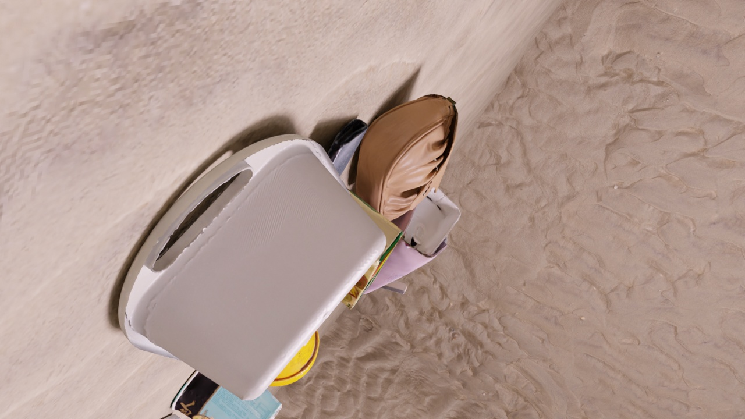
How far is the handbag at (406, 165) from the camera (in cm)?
74.5
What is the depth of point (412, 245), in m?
0.864
